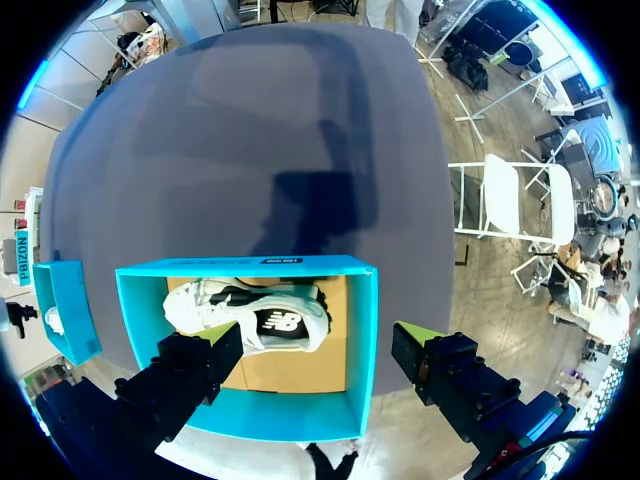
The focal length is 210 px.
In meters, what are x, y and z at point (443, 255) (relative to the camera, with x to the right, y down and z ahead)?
(0.256, 0.022, 0.380)

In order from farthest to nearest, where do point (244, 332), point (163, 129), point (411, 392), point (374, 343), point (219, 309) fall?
point (411, 392) → point (163, 129) → point (219, 309) → point (244, 332) → point (374, 343)

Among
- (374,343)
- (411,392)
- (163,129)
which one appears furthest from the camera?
(411,392)

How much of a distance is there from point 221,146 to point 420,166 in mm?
393

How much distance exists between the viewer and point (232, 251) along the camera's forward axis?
13.93 inches

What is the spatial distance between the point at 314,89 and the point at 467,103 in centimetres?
180.2

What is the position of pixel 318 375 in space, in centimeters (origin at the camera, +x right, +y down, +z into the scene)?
(0.0, 26.1, 36.6)

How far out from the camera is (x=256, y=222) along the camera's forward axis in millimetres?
355

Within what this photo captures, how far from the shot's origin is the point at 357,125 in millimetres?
359

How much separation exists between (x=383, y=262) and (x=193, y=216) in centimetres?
36.4

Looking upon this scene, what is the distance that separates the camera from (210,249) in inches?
13.81

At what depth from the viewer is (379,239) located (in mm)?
369

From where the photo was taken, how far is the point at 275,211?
14.02 inches

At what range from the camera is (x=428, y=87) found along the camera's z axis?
366mm

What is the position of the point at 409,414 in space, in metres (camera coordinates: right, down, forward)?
(0.770, 1.435, 1.234)

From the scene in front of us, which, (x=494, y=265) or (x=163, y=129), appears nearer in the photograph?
(x=163, y=129)

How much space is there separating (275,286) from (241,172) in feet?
0.694

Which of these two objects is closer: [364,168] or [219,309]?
[219,309]

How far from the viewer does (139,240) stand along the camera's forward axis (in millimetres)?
339

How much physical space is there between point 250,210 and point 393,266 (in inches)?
10.89

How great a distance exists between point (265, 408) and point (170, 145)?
57.4cm

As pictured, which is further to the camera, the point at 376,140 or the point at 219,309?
the point at 376,140

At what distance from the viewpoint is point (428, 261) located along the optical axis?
37.8 cm
